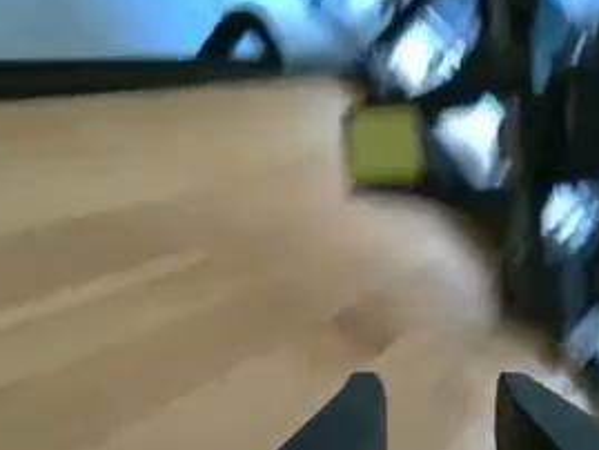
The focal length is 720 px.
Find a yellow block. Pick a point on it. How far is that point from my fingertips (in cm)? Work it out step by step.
Where the fingertips would meet: pixel (429, 414), depth ≈ 11.0 cm
Yellow block: pixel (384, 128), depth ≈ 34.2 cm
Ahead = object depth − fingertip depth = 34.2 − 11.0 = 23.2 cm
Right of the fingertips ≈ 0.0 cm
Down from the fingertips ≈ -9.5 cm
Total distance = √(ahead² + right² + down²) = √(23.2² + 0.0² + (-9.5)²) = 25.1 cm
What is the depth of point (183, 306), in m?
0.49
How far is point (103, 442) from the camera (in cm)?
40.2
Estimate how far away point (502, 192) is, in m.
0.34
